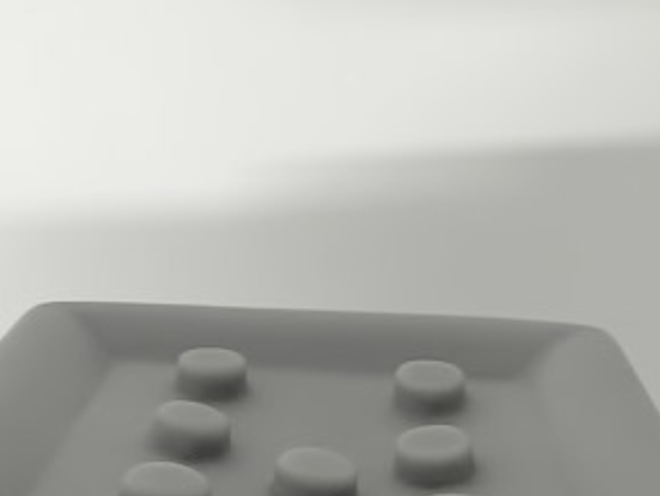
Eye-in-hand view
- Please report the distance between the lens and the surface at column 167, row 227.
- Approximately 18.7 cm.
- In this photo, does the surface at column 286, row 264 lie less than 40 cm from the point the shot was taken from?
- yes
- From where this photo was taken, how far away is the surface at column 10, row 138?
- Its depth is about 18.4 cm.
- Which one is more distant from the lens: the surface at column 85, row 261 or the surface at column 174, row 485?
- The surface at column 85, row 261 is the more distant one.
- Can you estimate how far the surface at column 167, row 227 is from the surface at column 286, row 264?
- Close to 2.0 cm.
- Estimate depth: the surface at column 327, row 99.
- 18.4 cm from the camera.
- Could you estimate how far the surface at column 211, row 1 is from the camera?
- 18.1 cm, roughly.
